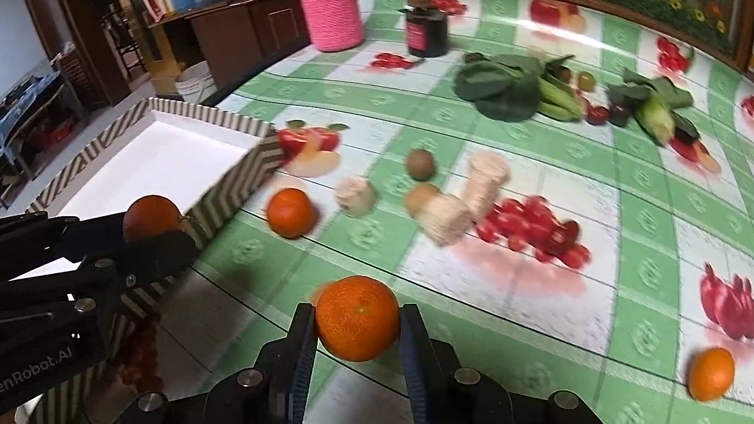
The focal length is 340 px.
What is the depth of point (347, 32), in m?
0.413
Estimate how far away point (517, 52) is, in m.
0.382
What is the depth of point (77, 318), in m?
0.066
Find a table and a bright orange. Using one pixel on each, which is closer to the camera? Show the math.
Table: at (537, 316), depth: about 16.2 cm
Bright orange: at (357, 317), depth: about 10.6 cm
Comparison: 10.6 < 16.2
Answer: bright orange
